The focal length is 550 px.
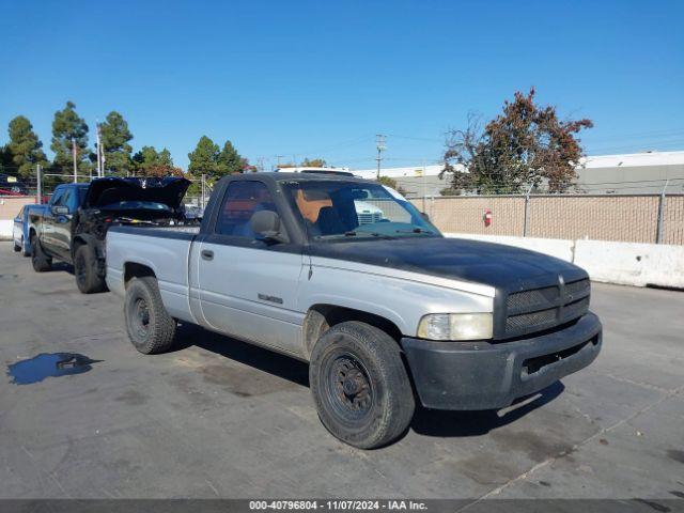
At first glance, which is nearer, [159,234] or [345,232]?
[345,232]

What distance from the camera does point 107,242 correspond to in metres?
6.64

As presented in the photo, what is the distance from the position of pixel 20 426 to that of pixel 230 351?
237 centimetres

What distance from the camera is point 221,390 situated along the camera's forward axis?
15.8ft

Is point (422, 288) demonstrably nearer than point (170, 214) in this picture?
Yes

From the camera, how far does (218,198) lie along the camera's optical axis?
502cm

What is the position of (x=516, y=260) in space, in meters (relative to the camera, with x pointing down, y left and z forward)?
(0.03, -1.21, 3.81)

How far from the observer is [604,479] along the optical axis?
11.1 feet

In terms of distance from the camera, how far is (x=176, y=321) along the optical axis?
599 centimetres

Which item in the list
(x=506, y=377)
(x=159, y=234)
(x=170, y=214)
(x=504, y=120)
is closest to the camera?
(x=506, y=377)

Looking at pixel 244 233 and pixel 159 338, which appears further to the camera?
pixel 159 338

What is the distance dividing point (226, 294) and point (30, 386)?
1.97 m

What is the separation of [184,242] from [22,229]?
1164 cm

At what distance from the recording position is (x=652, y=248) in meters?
11.1

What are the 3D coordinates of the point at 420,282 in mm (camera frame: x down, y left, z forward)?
(159, -476, 3338)

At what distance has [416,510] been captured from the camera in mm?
3008

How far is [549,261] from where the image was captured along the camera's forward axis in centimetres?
399

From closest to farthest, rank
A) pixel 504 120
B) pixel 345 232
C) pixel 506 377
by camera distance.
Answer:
pixel 506 377
pixel 345 232
pixel 504 120

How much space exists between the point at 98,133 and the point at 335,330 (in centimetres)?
4750

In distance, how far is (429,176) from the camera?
5819cm

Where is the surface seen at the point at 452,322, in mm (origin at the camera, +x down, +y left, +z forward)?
(385, -649, 3229)

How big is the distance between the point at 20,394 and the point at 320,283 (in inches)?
113

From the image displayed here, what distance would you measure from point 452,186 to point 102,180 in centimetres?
2559
